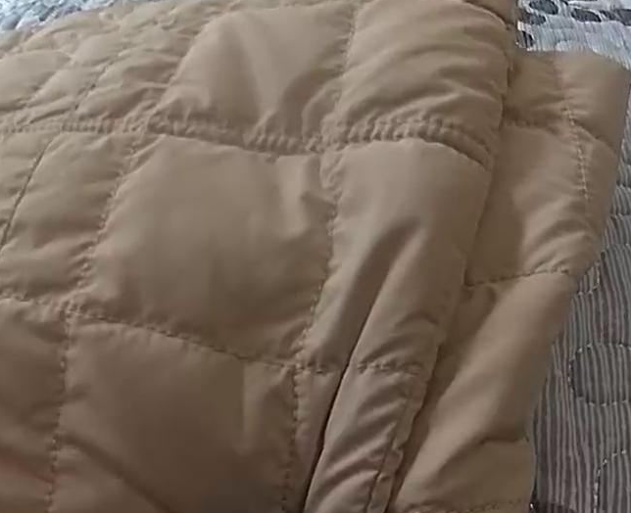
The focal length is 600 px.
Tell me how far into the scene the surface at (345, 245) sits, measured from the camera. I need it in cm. About 11.7 centimeters
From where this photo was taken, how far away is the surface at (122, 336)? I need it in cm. About 11.0 centimeters
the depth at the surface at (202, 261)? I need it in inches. About 4.6 inches
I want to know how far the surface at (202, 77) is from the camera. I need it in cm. About 14.7 centimeters
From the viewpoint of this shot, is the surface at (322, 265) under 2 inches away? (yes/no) No
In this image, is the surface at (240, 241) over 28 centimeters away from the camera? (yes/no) No
